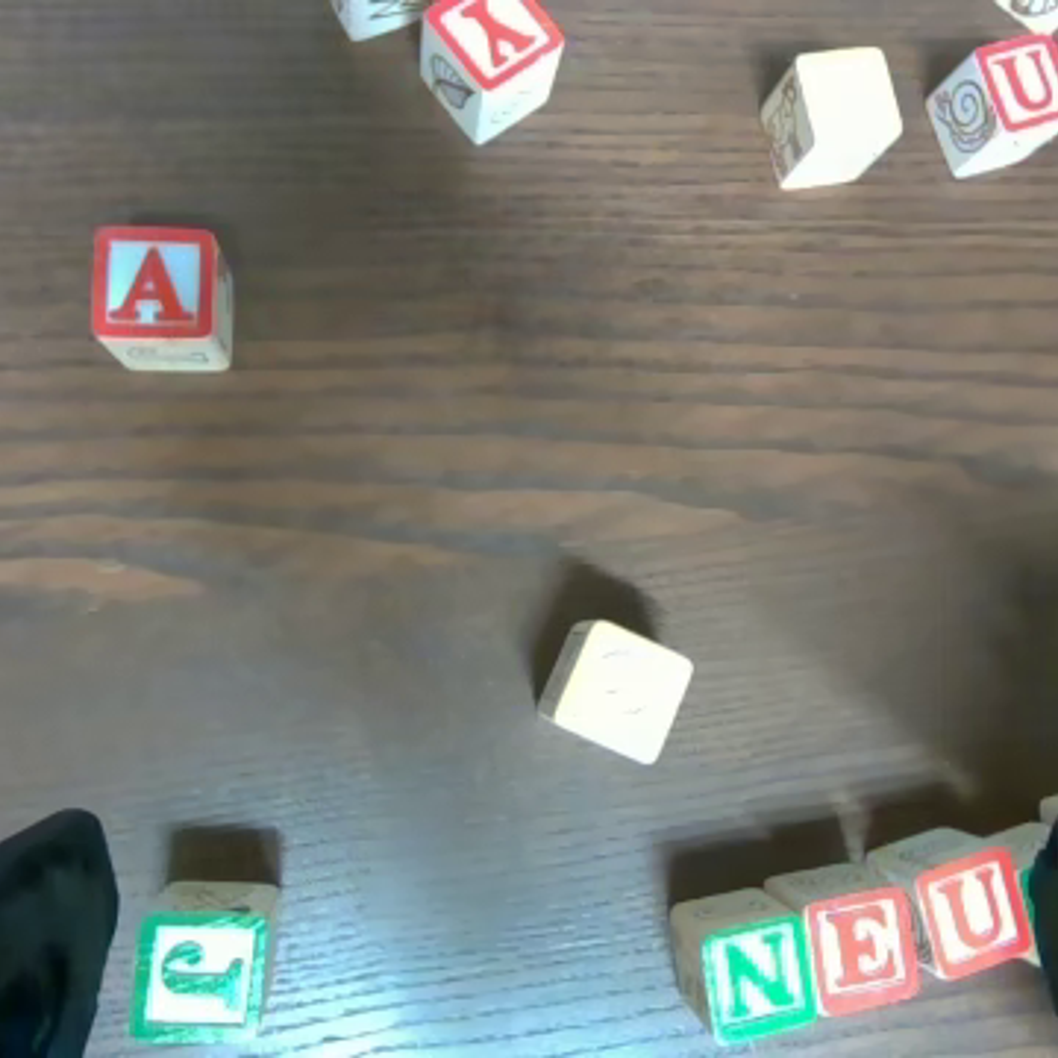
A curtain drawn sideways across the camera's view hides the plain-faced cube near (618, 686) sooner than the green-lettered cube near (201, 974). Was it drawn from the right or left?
Right.

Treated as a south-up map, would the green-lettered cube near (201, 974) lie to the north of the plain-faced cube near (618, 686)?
Yes.

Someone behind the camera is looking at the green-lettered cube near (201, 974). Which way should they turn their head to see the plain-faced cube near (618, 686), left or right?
Right.

